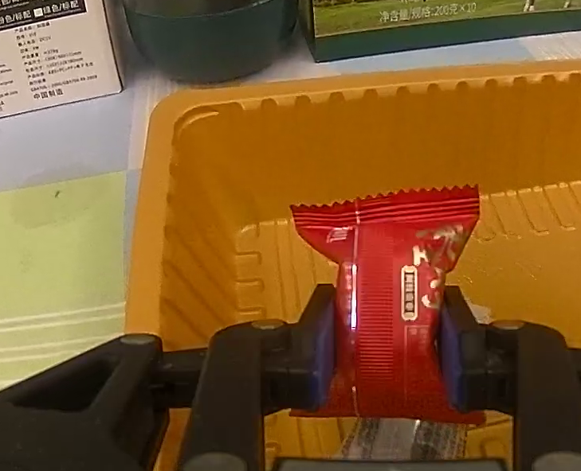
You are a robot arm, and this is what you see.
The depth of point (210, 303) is 24 centimeters.
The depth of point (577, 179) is 30 centimeters.
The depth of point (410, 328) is 14 centimeters.
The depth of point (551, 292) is 26 centimeters.
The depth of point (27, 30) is 36 centimeters.
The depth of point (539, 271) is 27 centimeters.
